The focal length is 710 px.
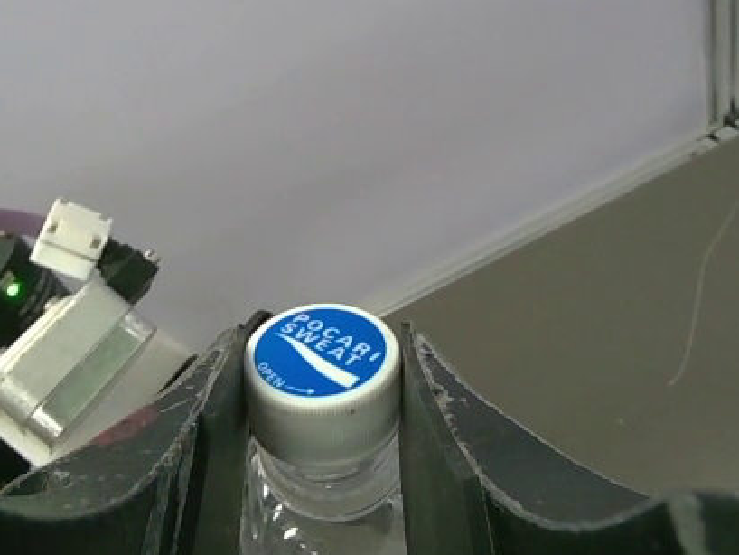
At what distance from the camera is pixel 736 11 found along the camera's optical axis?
2.542 feet

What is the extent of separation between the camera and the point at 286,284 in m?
0.83

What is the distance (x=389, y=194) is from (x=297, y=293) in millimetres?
162

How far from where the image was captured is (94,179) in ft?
2.21

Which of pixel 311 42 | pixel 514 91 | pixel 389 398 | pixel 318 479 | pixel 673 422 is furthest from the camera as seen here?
pixel 514 91

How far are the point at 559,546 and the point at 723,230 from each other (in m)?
0.79

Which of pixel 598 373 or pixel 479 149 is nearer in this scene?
pixel 598 373

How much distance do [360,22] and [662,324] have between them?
1.331 ft

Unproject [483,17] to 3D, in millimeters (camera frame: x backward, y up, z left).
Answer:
(-705, 262, -114)

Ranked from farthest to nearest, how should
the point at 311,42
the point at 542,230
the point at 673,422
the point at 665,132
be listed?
1. the point at 665,132
2. the point at 542,230
3. the point at 311,42
4. the point at 673,422

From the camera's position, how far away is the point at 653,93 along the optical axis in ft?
2.73

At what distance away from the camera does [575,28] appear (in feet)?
2.45

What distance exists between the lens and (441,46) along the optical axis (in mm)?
710

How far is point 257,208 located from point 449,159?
0.725 ft

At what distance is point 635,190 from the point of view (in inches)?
31.95

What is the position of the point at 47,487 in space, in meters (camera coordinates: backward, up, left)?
(-0.069, -0.021, 0.032)

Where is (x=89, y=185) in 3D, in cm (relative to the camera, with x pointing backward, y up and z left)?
(-67.6, 9.0, 27.3)

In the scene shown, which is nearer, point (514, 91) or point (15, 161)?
point (15, 161)

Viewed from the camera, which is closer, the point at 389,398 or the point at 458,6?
the point at 389,398

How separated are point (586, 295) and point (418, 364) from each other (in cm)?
64.8

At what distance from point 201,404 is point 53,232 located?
0.13 m

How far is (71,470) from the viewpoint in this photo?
0.07 metres

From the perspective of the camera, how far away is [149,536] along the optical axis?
4.0 cm
